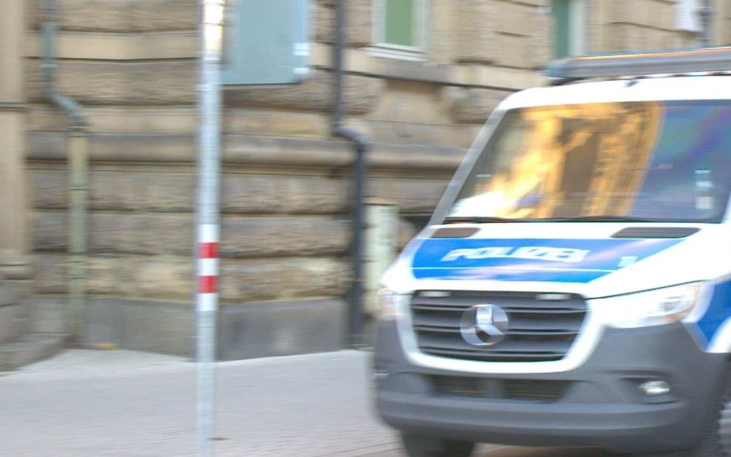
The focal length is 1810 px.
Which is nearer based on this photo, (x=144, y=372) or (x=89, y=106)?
(x=144, y=372)

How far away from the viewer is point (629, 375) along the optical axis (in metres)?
8.71

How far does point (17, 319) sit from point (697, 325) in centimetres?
776

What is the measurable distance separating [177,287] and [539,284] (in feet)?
25.4

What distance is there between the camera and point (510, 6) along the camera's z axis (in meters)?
19.9

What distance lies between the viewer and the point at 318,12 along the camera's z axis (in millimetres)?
14975

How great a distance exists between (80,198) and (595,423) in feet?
28.9

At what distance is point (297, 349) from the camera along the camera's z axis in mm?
16542

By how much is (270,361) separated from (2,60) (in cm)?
353

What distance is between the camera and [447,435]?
9.01 metres

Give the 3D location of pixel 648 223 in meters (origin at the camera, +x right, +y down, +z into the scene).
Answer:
(1.49, -0.03, 9.47)

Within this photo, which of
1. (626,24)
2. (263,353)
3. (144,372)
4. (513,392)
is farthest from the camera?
(626,24)

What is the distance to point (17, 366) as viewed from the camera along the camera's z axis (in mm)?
14495

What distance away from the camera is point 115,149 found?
54.6ft

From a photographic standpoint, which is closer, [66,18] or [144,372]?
[144,372]

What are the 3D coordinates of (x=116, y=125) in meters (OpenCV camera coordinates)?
(-2.32, -0.95, 16.80)

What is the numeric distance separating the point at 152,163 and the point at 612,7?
26.7 ft

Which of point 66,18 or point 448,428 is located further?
point 66,18

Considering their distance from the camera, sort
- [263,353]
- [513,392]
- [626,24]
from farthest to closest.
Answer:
[626,24] → [263,353] → [513,392]

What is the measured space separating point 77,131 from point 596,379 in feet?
29.4

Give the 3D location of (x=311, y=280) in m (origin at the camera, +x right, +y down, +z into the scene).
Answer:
(-0.50, 0.48, 16.63)

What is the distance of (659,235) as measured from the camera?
9.33 metres

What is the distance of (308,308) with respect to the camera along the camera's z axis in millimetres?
16621
